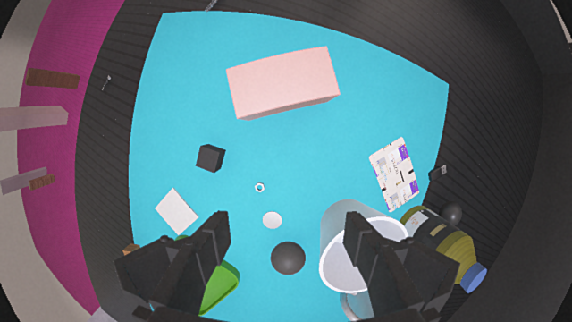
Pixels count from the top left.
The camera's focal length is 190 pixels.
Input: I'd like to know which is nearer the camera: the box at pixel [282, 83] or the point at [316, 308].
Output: That would be the box at pixel [282, 83].
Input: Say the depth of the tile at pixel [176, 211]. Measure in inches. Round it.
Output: It's 9in away.
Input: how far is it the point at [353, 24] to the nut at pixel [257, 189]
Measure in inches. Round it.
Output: I'd say 9in.
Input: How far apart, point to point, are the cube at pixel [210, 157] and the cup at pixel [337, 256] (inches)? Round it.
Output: Close to 7in.
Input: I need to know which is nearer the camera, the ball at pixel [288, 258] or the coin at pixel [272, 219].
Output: Looks like the ball.
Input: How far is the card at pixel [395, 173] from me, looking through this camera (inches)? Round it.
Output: Close to 9in.
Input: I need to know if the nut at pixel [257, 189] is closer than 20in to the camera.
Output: Yep
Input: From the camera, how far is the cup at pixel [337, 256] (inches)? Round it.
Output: The cup at pixel [337, 256] sits about 8in away.
